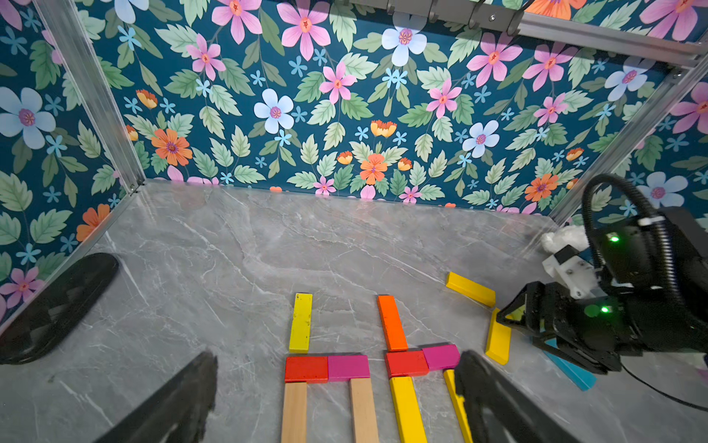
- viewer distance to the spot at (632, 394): 40.0 centimetres.
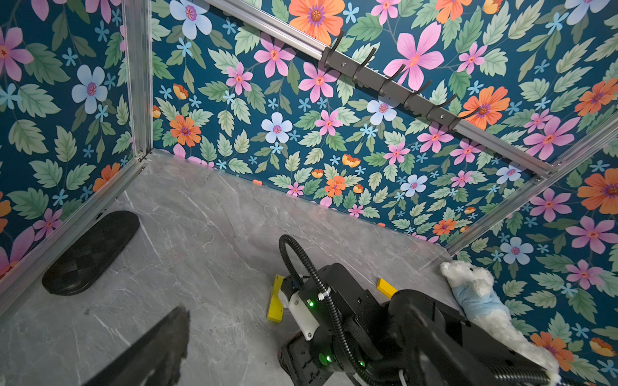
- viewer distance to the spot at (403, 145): 64.4 centimetres.
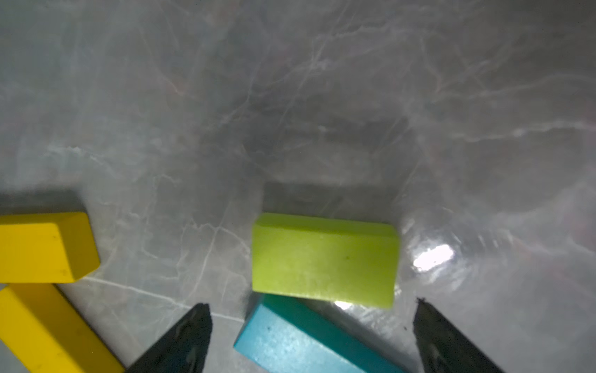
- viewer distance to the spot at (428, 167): 9.8 centimetres.
